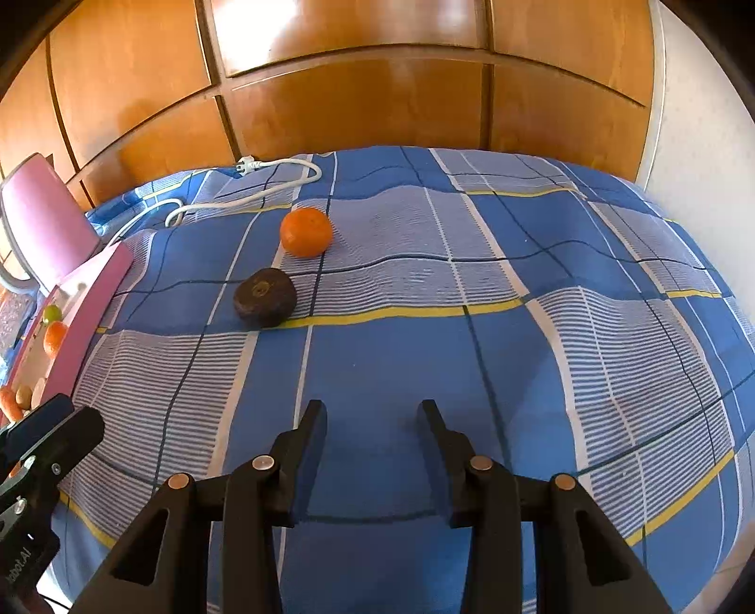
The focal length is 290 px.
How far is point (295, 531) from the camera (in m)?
0.09
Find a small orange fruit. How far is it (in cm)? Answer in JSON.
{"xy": [305, 229], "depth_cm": 19.2}
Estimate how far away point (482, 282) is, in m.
0.17
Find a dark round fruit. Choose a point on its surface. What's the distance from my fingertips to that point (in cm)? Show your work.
Where the fingertips would meet: at (373, 409), depth ≈ 12.9 cm
Dark round fruit: at (263, 299), depth ≈ 15.9 cm
Ahead = object depth - fingertip depth = 15.9 - 12.9 = 3.0 cm
Right of the fingertips ≈ -6.3 cm
Down from the fingertips ≈ -5.4 cm
Total distance = sqrt(ahead^2 + right^2 + down^2) = sqrt(3.0^2 + (-6.3)^2 + (-5.4)^2) = 8.8 cm
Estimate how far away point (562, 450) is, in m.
0.10
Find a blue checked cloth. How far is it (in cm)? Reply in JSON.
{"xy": [525, 293], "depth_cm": 16.5}
